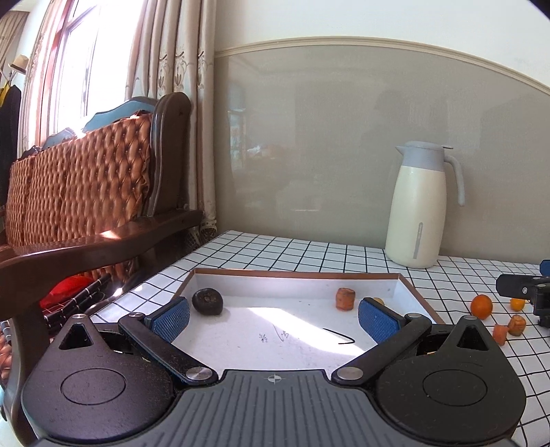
[request] For the spot at pixel (474,309) and the spot at pixel (67,201), which is farther from the camera?
[reply] the spot at pixel (67,201)
[request] Which object has the greater depth, the spot at pixel (367,369) or the spot at pixel (262,173)?
[reply] the spot at pixel (262,173)
[request] Taking depth into account, what's the distance between the spot at pixel (262,173) and the spot at pixel (67,201)?
[reply] 0.701 m
[request] What depth would a depth sensor at the camera report for the spot at pixel (189,60)?
[reply] 0.584 m
[request] Quick one: depth of the spot at pixel (409,46)?
[reply] 0.459 m
[request] Quick one: depth of the spot at pixel (195,227)?
[reply] 0.729 m
[request] Can you estimate how far the spot at pixel (367,369) is from the spot at pixel (195,227)?
[reply] 0.719 m
